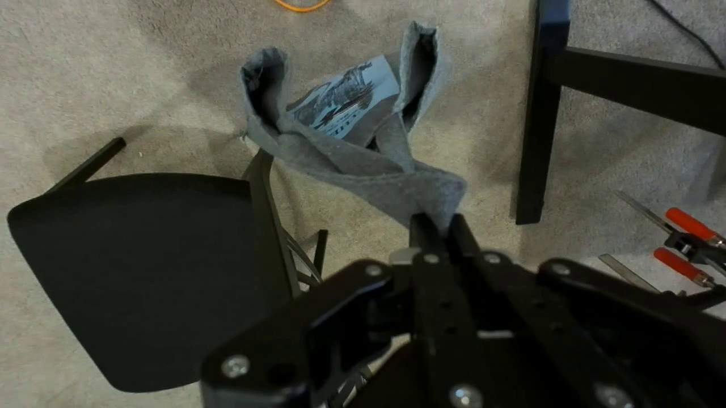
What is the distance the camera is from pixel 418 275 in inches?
4.63

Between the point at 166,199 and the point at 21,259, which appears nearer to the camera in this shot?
the point at 166,199

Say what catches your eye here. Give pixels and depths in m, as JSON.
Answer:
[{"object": "dark frame leg", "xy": [539, 130], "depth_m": 1.181}, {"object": "chair seat", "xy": [148, 277], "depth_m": 0.755}]

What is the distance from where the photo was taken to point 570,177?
4.405ft

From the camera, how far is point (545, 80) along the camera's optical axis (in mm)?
1106

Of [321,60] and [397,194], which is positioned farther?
[321,60]

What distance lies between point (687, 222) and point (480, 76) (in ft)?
2.238

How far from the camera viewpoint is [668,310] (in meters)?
0.101

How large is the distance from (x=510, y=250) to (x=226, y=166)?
975mm

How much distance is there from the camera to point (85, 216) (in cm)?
69.5

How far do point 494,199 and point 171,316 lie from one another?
3.247ft

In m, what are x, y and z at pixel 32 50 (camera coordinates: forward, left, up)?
(0.992, 0.795, 0.369)

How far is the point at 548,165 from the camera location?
1239mm

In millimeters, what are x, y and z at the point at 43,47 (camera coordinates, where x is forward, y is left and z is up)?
(992, 768, 377)

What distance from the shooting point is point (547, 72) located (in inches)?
41.62

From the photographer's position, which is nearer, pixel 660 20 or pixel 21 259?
pixel 660 20

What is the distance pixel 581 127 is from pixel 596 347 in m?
1.363

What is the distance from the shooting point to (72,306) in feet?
2.507
